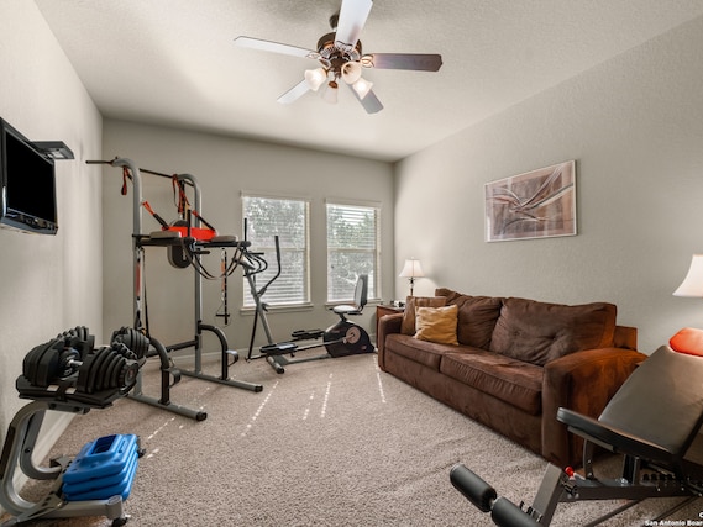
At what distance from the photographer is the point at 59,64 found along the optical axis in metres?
2.58

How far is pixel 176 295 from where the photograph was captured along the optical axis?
4176mm

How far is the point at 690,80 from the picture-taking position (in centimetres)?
231

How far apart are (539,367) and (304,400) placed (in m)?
1.90

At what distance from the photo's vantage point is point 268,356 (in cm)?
380

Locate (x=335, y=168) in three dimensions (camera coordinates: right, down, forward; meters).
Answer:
(-0.24, -1.42, 5.15)

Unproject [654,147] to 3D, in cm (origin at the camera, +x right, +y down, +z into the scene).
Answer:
(223, -85, 252)

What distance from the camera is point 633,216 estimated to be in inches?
105

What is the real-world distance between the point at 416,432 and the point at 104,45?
3619 mm

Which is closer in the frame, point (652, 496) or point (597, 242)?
point (652, 496)

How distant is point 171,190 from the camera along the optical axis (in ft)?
13.7

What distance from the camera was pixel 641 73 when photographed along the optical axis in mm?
2555

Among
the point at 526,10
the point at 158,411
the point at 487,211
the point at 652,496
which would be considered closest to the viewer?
the point at 652,496

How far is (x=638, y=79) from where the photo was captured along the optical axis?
8.46 ft

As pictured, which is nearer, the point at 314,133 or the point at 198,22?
the point at 198,22

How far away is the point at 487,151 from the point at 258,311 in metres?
3.17

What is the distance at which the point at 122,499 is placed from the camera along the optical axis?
1603 mm

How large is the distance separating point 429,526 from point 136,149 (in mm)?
4466

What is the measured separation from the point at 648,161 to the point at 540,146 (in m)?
0.95

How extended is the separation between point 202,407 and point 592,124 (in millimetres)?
4029

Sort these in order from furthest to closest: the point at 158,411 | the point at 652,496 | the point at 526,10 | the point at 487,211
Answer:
the point at 487,211 → the point at 158,411 → the point at 526,10 → the point at 652,496

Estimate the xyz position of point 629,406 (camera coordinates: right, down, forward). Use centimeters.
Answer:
(144, 74, 177)

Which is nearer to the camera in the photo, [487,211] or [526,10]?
[526,10]
